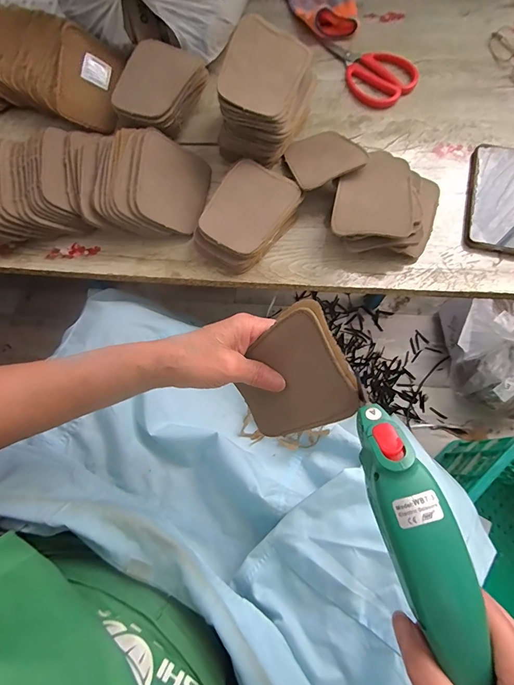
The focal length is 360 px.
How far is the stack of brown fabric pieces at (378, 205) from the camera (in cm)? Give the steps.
Edge pixels: (383, 151), (362, 251)
True size ≈ 12.5 cm
Size in the image = √((383 - 362)² + (251 - 151)²) = 102 px
Distance from the camera = focal length × true size / size in the image = 360 × 12.5 / 102 = 44.1 cm
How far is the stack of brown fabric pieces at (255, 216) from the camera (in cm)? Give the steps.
Edge pixels: (275, 171), (215, 263)
True size ≈ 13.7 cm
Size in the image = √((275 - 215)² + (263 - 171)²) = 110 px
Distance from the camera = focal length × true size / size in the image = 360 × 13.7 / 110 = 44.8 cm
